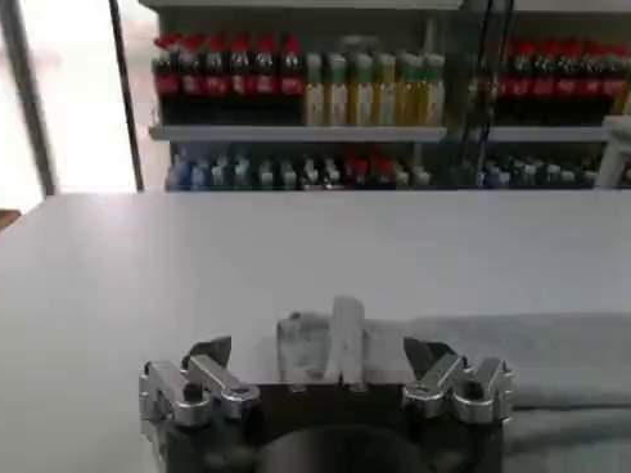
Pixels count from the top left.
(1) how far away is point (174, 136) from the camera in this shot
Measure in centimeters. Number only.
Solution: 123.9
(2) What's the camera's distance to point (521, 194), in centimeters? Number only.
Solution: 58.4
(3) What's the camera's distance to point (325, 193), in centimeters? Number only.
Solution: 56.0
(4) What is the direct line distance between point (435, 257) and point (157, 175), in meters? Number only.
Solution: 1.415
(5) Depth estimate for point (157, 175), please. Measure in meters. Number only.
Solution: 1.601
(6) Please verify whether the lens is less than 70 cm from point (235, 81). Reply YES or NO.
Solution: NO
